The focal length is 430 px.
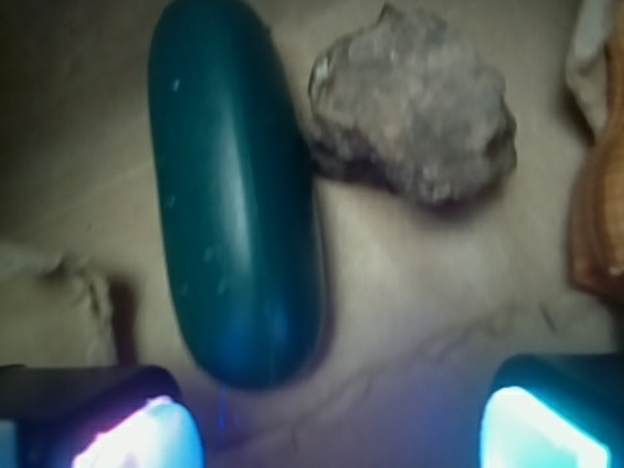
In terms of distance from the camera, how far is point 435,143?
0.204 feet

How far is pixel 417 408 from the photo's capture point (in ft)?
0.253

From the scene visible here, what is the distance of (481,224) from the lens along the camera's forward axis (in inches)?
3.26

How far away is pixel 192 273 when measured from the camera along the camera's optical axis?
6.8 centimetres

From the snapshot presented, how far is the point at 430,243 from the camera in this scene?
83mm

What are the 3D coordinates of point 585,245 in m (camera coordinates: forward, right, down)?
(0.075, 0.049, 0.002)

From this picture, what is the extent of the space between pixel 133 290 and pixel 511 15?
0.098 meters

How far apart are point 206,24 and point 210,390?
6.5 centimetres

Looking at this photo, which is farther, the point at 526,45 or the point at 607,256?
the point at 526,45

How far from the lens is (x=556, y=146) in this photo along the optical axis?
84 millimetres

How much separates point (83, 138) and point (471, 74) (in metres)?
0.078

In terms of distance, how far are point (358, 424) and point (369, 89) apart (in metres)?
0.058

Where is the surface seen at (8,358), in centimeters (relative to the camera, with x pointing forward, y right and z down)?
(8.2, -6.0, 2.4)

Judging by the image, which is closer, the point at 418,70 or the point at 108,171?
the point at 418,70

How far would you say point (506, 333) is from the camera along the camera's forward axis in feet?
0.257

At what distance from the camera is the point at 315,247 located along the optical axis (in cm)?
7.3

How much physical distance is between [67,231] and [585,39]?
108mm

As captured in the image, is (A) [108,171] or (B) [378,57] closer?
(B) [378,57]

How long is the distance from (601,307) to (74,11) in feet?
0.385

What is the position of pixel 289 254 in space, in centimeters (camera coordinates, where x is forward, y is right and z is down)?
(6.7, -0.4, 0.3)

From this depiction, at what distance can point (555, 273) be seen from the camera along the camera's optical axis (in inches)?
3.14
